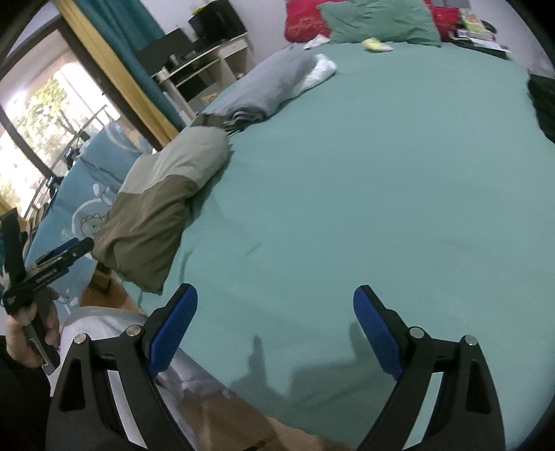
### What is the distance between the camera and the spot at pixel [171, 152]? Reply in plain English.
About 31.7 cm from the camera.

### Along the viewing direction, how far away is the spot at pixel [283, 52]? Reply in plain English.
Somewhere near 40.0 cm.

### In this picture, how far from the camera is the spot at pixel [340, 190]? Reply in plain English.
Roughly 23.9 cm from the viewpoint.

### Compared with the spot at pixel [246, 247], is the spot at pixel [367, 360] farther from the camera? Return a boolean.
False

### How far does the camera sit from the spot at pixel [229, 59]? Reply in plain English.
That's 142.7 cm.

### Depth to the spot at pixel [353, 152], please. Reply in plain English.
Around 26.5 cm.

